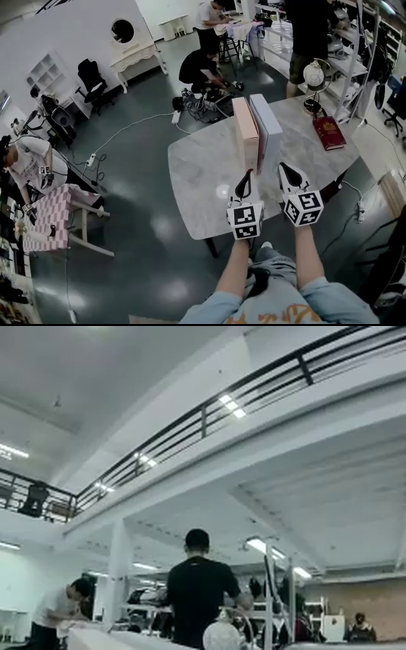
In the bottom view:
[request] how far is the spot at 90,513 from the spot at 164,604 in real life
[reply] Approximately 2.36 metres.
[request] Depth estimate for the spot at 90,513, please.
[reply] The depth is 3.77 metres.
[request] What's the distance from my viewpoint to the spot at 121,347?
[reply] It's about 4.65 metres away.
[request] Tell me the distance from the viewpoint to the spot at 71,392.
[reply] Estimated at 5.44 metres.
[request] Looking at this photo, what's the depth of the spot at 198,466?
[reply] Its depth is about 2.54 metres.
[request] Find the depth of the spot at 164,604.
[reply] The depth is 2.17 metres.
